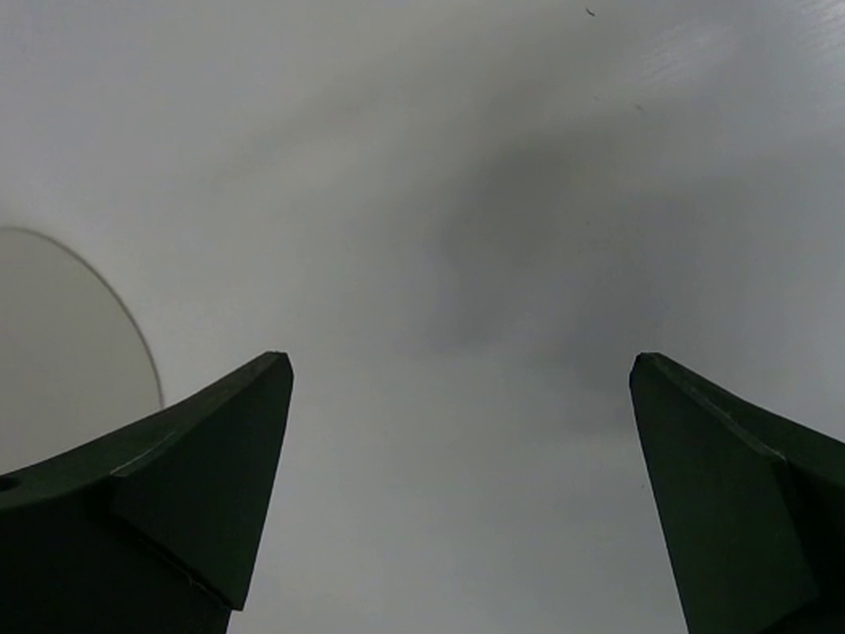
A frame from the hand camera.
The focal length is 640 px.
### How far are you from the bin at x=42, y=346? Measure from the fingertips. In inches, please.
9.3

